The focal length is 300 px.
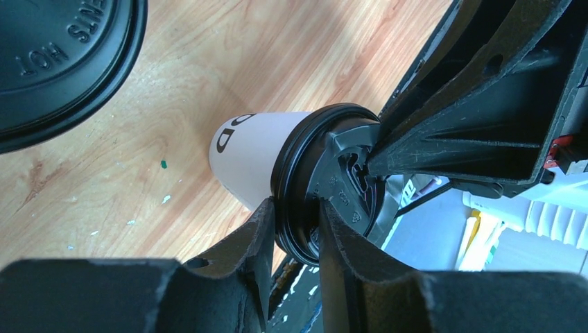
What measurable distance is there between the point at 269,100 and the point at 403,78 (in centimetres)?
20.1

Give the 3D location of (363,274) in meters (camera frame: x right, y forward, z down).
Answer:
(0.014, 0.066, 0.023)

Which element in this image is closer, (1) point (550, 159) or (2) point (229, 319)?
(2) point (229, 319)

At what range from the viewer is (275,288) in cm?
31.2

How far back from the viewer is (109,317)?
3.0 cm

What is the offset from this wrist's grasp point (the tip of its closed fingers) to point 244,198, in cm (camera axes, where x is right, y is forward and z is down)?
(-3.2, 3.4, 0.0)

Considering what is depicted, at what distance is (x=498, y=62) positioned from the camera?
114 millimetres

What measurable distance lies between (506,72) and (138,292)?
0.132 m

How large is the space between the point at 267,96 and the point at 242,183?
9.6 centimetres

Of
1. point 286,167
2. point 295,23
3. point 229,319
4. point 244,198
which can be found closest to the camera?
point 229,319

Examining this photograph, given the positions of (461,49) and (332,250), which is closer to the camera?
(332,250)

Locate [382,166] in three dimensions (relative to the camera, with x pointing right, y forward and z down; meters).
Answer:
(0.045, 0.162, -0.002)

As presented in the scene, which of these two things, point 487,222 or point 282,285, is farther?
point 487,222

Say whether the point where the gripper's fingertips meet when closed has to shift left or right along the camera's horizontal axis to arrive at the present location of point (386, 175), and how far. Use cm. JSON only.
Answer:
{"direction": "right", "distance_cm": 5.0}

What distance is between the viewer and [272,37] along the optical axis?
0.778 feet

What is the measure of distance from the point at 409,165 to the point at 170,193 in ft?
0.527

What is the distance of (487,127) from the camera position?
0.460 feet

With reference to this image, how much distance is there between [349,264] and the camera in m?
0.073

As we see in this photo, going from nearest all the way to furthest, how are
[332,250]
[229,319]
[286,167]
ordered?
[229,319]
[332,250]
[286,167]

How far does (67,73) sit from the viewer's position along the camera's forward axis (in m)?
0.071

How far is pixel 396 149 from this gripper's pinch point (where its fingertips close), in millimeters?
59

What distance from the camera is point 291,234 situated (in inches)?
5.67

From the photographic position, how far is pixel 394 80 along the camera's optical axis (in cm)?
35.4

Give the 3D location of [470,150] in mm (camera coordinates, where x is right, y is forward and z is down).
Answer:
(87, 151, -9)

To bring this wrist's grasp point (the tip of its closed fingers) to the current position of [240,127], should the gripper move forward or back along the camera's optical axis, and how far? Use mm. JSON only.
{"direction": "forward", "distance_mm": 54}

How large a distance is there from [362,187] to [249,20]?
5.98 inches

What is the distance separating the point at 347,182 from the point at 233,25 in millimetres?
145
